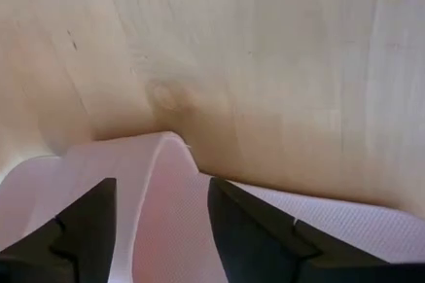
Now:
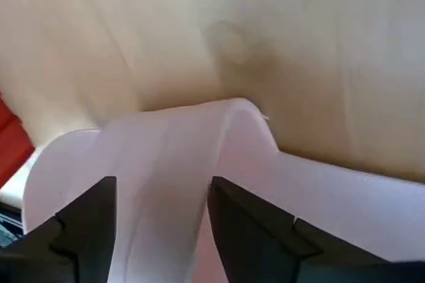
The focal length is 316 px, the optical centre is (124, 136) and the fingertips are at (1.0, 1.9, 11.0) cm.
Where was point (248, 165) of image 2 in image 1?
[175, 183]
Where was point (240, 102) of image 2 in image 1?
[169, 134]
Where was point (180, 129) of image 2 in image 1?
[128, 154]
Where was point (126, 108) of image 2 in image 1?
[80, 138]
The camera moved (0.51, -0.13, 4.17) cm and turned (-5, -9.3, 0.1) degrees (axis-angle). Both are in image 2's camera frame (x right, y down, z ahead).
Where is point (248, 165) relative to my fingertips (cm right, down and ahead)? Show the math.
Match in image 1: (175, 183)
Lens distortion: small
Without the rotation = (175, 183) rotated by (5, 9.3, -0.1) degrees = (229, 156)
Parallax in x = 229 − 248 = -19 px
Pixels from centre = 229 − 124 = 105 px
Depth = (focal length × move right − pixels from centre × move ahead) / parallax = (316 × 0.51 − 105 × 4.17) / (-19) = (161.16 − 437.85) / (-19) = -276.69 / (-19) = 14.6 cm
Right of the camera = (x − centre x) × depth / focal length = (248 − 124) × 14.6 / 316 = 5.7 cm
Down from the camera = (y − centre y) × depth / focal length = (165 − 136) × 14.6 / 316 = 1.3 cm
From the fingertips = (right, down, depth) − fingertips = (5.7, 1.3, 14.6) − (1.0, 1.9, 11.0) = (4.7, -0.6, 3.6) cm
Between the fingers? no
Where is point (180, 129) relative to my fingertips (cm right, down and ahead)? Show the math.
Match in image 1: (128, 154)
Lens distortion: small
Without the rotation = (128, 154) rotated by (5, 9.3, -0.1) degrees = (180, 126)
Parallax in y = 126 − 129 = -3 px, too small to triangulate
Depth by eye ≈ 12.6 cm
Right of the camera = (x − centre x) × depth / focal length = (180 − 124) × 12.6 / 316 = 2.2 cm
Down from the camera = (y − centre y) × depth / focal length = (129 − 136) × 12.6 / 316 = -0.3 cm
From the fingertips = (right, down, depth) − fingertips = (2.2, -0.3, 12.6) − (1.0, 1.9, 11.0) = (1.2, -2.2, 1.6) cm
Between the fingers? no
